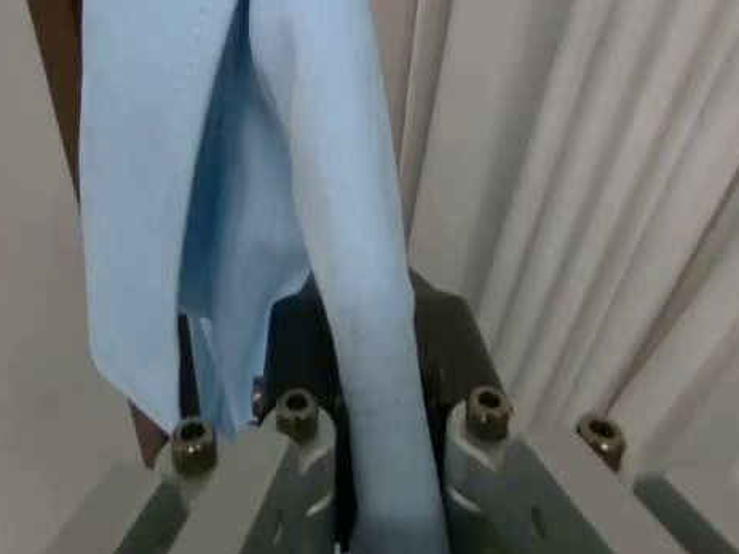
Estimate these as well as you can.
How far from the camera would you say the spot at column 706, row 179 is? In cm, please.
about 46 cm
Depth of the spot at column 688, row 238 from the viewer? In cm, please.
about 48 cm
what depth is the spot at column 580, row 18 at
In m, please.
about 0.46 m
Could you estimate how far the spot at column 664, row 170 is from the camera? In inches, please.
about 19 in
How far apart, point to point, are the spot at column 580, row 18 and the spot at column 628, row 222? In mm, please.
about 146 mm
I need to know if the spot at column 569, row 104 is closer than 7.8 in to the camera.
no
